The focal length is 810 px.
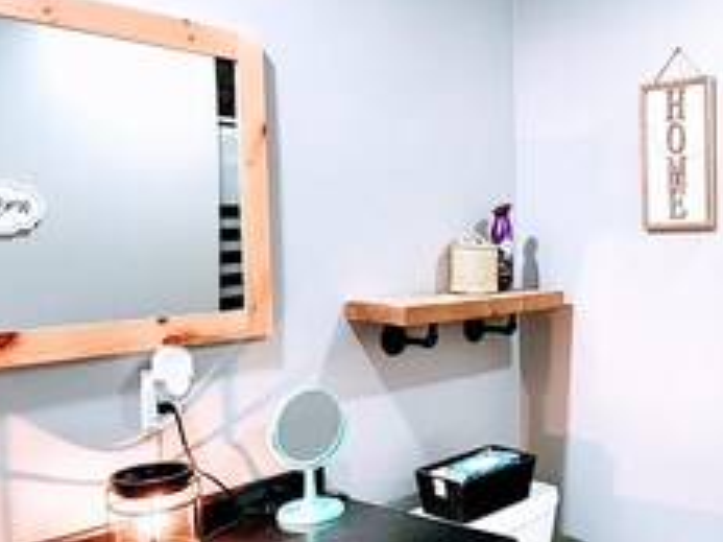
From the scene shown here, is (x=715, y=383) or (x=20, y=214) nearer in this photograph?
(x=20, y=214)

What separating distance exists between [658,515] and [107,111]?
1606mm

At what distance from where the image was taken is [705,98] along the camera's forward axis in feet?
6.27

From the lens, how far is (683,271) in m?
1.99

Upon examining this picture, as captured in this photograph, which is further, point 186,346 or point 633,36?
point 633,36

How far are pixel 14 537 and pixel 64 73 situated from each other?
0.78m

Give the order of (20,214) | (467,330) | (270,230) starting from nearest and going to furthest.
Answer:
(20,214)
(270,230)
(467,330)

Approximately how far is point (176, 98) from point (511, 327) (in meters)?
1.12

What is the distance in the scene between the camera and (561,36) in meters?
2.25

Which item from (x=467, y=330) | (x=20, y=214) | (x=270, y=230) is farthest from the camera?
(x=467, y=330)

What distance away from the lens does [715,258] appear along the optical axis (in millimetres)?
1923

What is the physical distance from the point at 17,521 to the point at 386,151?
108 cm

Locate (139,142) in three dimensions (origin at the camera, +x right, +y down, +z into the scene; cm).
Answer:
(-37, -23, 167)

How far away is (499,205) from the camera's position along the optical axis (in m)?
2.32

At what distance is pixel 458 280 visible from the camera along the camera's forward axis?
6.97ft

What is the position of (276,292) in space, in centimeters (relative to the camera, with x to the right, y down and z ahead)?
(-16, 5, 186)

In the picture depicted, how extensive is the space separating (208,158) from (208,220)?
122 mm

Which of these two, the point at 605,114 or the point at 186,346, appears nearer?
the point at 186,346

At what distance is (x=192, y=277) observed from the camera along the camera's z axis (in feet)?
5.63

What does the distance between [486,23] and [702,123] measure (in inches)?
27.3

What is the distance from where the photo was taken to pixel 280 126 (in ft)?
6.13

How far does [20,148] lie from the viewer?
60.7 inches

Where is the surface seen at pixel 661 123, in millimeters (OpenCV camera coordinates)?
(784, -389, 2007)
